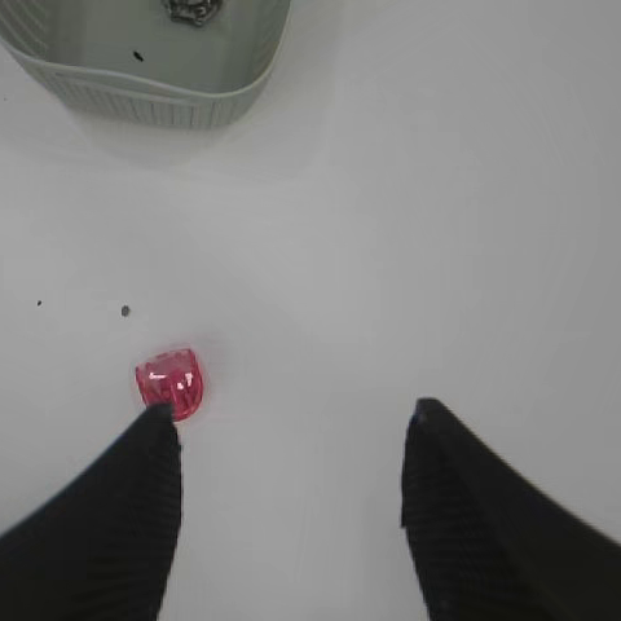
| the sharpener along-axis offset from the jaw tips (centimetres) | 22.0 |
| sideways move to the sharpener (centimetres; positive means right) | -6.7 |
